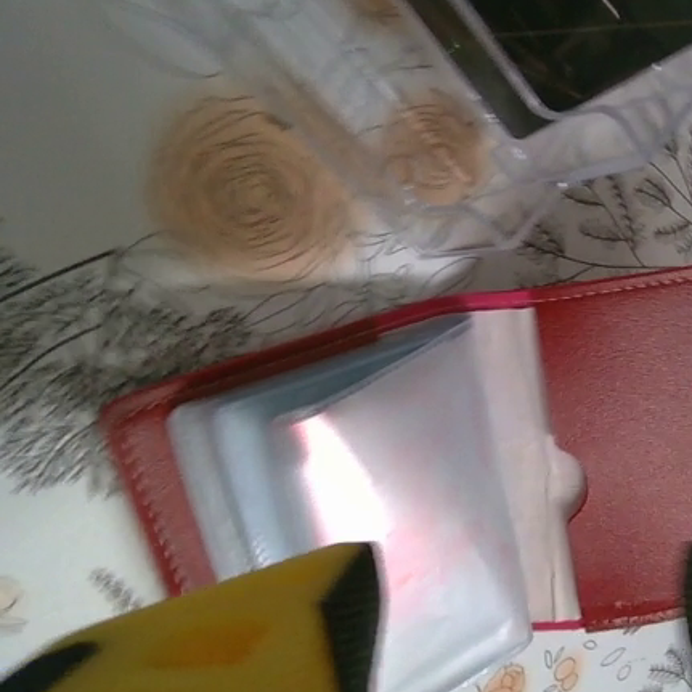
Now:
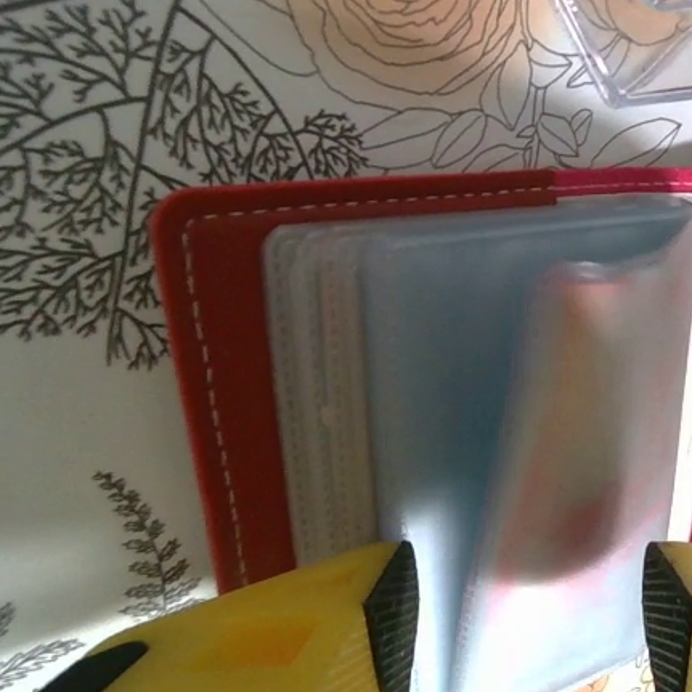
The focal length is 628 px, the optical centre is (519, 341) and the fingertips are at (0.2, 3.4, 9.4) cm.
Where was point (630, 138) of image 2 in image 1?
[444, 274]
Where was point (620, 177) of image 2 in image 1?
[427, 308]
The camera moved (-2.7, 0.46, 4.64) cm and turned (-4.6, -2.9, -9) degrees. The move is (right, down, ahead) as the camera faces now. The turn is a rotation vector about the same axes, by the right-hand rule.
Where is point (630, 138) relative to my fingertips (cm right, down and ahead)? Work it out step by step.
Match in image 1: (444, 274)
Lens distortion: small
Corrected for the turn = (444, 274) rotated by (4.6, 2.9, 9) degrees = (491, 214)
Shift in x = 491 - 630 = -139 px
Pixels from centre = 491 - 519 = -28 px
Depth = (focal length * move right - pixels from centre * move ahead) / shift = (628 * (-2.7) - (-28) * 4.64) / (-139) = (-1695.6 - (-129.92)) / (-139) = -1565.68 / (-139) = 11.3 cm
Right of the camera = (x - centre x) * depth / focal length = (630 - 519) * 11.3 / 628 = 2.0 cm
Down from the camera = (y - centre y) * depth / focal length = (138 - 341) * 11.3 / 628 = -3.7 cm
Offset = (right, down, depth) - fingertips = (2.0, -3.7, 11.3) - (0.2, 3.4, 9.4) = (1.8, -7.1, 1.9) cm
Is that point where the fingertips would close? no
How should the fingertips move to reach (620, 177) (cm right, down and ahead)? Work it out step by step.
Match in image 1: (427, 308)
Lens distortion: small
Corrected for the turn = (427, 308) rotated by (4.6, 2.9, 9) degrees = (469, 246)
Shift in x = 469 - 620 = -151 px
Pixels from centre = 469 - 519 = -50 px
Depth = (focal length * move right - pixels from centre * move ahead) / shift = (628 * (-2.7) - (-50) * 4.64) / (-151) = (-1695.6 - (-232)) / (-151) = -1463.6 / (-151) = 9.7 cm
Right of the camera = (x - centre x) * depth / focal length = (620 - 519) * 9.7 / 628 = 1.6 cm
Down from the camera = (y - centre y) * depth / focal length = (177 - 341) * 9.7 / 628 = -2.5 cm
Offset = (right, down, depth) - fingertips = (1.6, -2.5, 9.7) - (0.2, 3.4, 9.4) = (1.4, -5.9, 0.3) cm
Is that point where the fingertips would close? no
